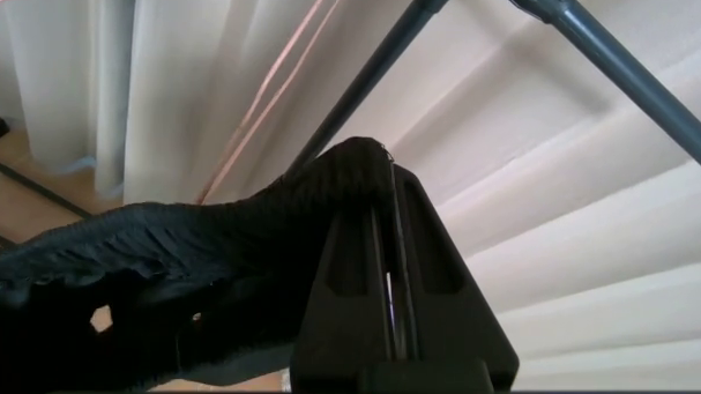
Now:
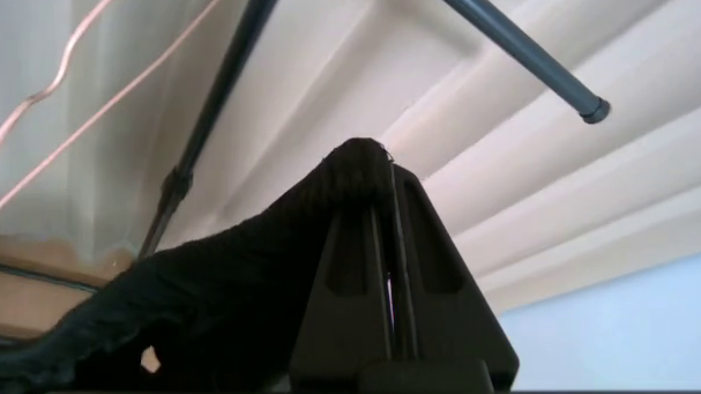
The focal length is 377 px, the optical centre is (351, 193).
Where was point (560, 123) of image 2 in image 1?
[695, 202]
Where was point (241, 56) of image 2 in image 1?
[370, 84]
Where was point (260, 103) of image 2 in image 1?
[367, 129]
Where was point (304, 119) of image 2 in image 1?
[405, 151]
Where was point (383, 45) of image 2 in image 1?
[502, 92]
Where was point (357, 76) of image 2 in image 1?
[468, 118]
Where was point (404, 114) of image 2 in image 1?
[510, 164]
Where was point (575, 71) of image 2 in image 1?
out of view
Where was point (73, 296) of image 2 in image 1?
hidden
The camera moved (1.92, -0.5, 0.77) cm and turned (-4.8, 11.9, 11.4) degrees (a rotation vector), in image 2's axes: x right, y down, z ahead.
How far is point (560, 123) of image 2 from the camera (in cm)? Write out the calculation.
Match in image 1: (695, 202)
Lens distortion: small
With the camera's turn undone = (695, 202) rotated by (4.8, -11.9, -11.4) degrees = (568, 120)
Shift in x = 568 - 560 = 8 px, too small to triangulate
Depth by eye: about 57.4 cm
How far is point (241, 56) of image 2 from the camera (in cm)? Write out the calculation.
Match in image 1: (370, 84)
Lens distortion: small
With the camera's turn undone = (370, 84) rotated by (4.8, -11.9, -11.4) degrees = (265, 53)
Shift in x = 265 - 241 = 24 px
Pixels from centre = 265 - 351 = -86 px
Depth = (focal length * move right - pixels from centre * move ahead) / shift = (377 * 1.92 - (-86) * 0.77) / 24 = (723.84 - (-66.22)) / 24 = 790.06 / 24 = 32.9 cm
